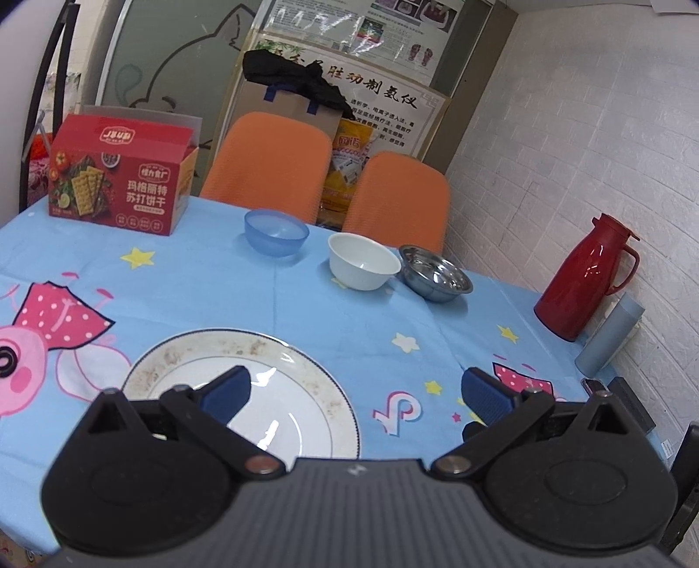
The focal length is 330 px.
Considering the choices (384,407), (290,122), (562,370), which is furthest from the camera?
(290,122)

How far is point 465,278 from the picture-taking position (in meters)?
0.544

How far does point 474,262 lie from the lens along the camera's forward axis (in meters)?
1.122

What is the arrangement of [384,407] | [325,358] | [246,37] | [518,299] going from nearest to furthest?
[384,407] → [325,358] → [518,299] → [246,37]

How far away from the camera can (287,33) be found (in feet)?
3.264

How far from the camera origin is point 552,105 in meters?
0.816

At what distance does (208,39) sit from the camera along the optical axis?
0.955m

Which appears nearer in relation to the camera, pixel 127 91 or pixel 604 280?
pixel 604 280

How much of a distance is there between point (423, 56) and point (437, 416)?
140.0cm

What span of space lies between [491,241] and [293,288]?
0.853 metres

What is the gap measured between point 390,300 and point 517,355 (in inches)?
9.01

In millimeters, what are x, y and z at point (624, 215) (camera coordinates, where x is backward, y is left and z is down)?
(-569, -627, -179)

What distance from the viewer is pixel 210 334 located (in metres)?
0.240

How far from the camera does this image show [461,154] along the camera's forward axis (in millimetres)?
1335

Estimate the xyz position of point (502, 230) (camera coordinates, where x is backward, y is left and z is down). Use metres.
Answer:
(-1.006, -0.472, -0.203)

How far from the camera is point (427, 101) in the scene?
123.5cm

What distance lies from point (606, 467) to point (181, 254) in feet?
1.420

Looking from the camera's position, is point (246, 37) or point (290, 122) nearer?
point (290, 122)

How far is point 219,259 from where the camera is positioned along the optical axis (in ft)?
1.282

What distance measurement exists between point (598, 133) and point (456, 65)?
0.789 metres

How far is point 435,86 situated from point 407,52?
0.200 meters

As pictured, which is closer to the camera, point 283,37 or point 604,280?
point 604,280

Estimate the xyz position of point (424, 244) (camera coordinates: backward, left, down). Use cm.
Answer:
(-109.3, -21.6, -15.6)
